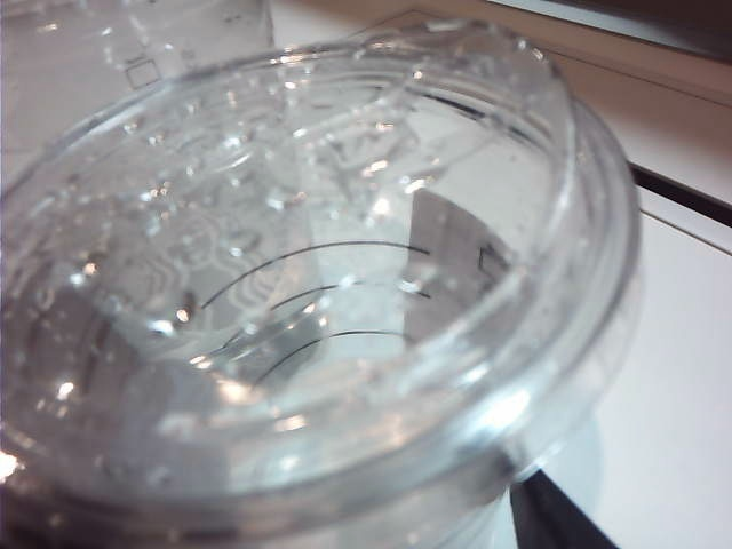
From the lens, the point at column 643, row 397 is about 17.0 cm away.
Of the point at column 303, row 20 and the point at column 617, row 490, the lower depth value goes to the point at column 617, row 490.
From where the picture was taken, the point at column 522, row 483 is about 9.2 cm away.
Along the camera's viewing axis, the point at column 430, row 313 is 14.7 cm out.
Relative to the camera, the point at column 705, row 160 sits at a depth of 25.1 cm.
The point at column 709, row 427 lies at roughly 16.0 cm from the camera.
